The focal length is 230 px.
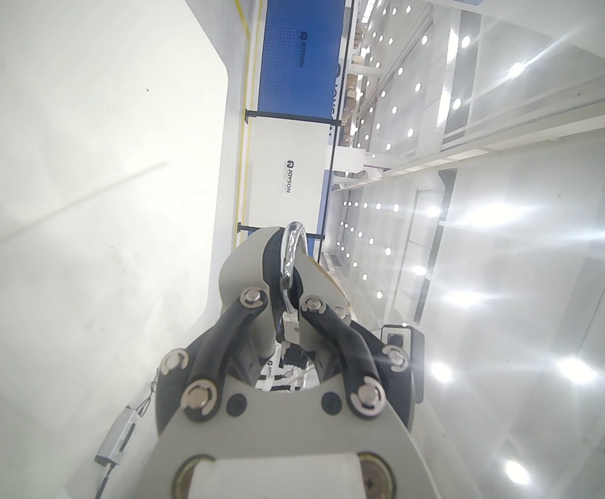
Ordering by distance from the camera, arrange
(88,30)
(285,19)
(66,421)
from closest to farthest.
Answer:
(88,30) → (66,421) → (285,19)

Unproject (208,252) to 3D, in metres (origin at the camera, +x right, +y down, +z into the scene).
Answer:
(-0.216, 0.005, 0.570)

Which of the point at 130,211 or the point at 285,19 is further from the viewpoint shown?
the point at 285,19

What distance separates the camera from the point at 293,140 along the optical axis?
2.826 metres

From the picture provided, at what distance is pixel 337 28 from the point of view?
2451mm

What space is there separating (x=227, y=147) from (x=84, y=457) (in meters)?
2.676

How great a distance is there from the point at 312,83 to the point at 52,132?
312.8cm

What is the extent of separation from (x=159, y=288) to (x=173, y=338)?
0.486ft

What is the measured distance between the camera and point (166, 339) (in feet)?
1.390

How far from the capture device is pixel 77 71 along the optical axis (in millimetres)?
176

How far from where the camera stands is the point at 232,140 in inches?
103.17

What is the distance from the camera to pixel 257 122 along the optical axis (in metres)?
2.807

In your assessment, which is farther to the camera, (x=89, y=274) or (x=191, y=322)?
(x=191, y=322)

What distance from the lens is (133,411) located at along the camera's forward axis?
48.55 inches

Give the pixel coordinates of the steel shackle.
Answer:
(292,251)

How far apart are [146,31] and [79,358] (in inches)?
14.94

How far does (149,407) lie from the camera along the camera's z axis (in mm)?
1453

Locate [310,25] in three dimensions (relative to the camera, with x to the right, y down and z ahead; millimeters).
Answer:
(198, -2586, 2461)
